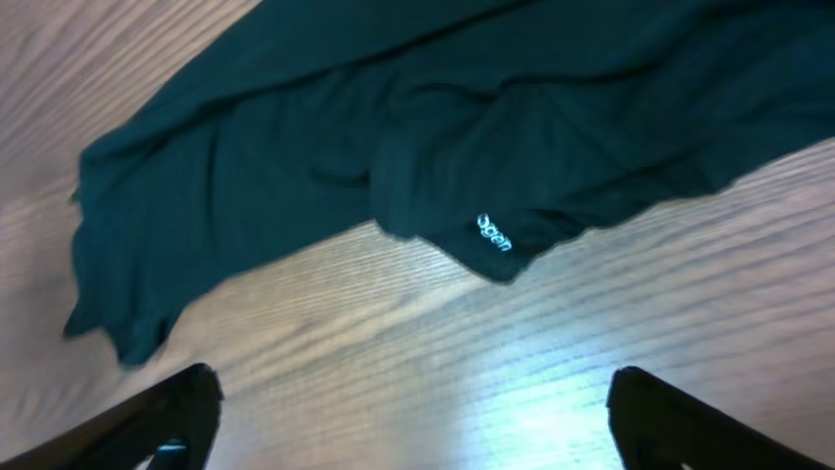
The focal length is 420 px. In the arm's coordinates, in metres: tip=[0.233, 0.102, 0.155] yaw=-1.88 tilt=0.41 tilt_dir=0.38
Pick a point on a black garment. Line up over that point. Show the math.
Black garment: pixel (419, 115)
Where the gripper would land: (486, 265)
Gap right in the picture ≈ -0.038 m
Gap up in the picture ≈ 0.084 m
Picture right, in the arm's axes = (cos(yaw), sin(yaw)) = (cos(-1.88), sin(-1.88)) = (-0.304, -0.953)
Picture up, in the arm's axes = (-sin(yaw), cos(yaw)) = (0.953, -0.304)
Move = gap right × picture right + gap up × picture up = -0.038 × (-0.304, -0.953) + 0.084 × (0.953, -0.304) = (0.092, 0.011) m
New position = tip + move = (0.233, 0.102) + (0.092, 0.011) = (0.325, 0.113) m
Length of the move = √(0.092² + 0.011²) = 0.093 m
Lined up before moving (within 0.02 m)? 0.093 ≥ 0.02, so no
